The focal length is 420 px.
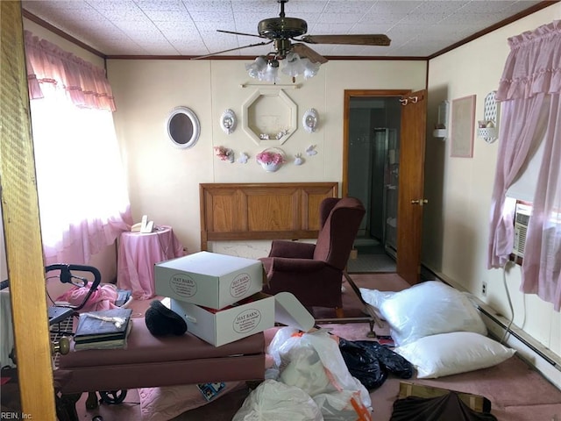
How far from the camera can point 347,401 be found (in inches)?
76.2

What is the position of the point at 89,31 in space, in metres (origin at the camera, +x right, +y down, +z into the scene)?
(-1.45, -1.36, 3.21)

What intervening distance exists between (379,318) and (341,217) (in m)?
0.92

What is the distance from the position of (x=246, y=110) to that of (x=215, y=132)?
1.28 feet

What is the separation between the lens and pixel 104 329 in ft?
6.13

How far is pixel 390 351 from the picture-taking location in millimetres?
2723

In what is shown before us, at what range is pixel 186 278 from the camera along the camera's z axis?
6.27 feet

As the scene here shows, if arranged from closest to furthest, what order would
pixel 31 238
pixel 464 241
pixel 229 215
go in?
pixel 31 238
pixel 464 241
pixel 229 215

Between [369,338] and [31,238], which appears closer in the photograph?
[31,238]

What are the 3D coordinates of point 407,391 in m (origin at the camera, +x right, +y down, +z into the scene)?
(0.67, 0.96, 2.24)

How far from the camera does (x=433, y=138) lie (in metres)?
4.27

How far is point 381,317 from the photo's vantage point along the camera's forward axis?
3.33 m

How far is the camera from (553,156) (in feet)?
7.57

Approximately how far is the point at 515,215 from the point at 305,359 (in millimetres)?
1765

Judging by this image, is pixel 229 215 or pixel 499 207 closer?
pixel 499 207

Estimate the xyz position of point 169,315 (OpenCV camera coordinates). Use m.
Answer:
(-0.52, 0.49, 1.96)

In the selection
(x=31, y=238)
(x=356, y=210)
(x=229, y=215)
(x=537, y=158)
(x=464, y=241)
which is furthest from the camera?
(x=229, y=215)

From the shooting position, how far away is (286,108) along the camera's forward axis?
14.3ft

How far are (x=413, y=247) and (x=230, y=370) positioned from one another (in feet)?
8.81

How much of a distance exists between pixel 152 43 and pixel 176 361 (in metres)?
2.84

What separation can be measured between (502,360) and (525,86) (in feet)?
5.45

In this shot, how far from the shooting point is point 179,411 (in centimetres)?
207

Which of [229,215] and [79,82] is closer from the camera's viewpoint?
[79,82]
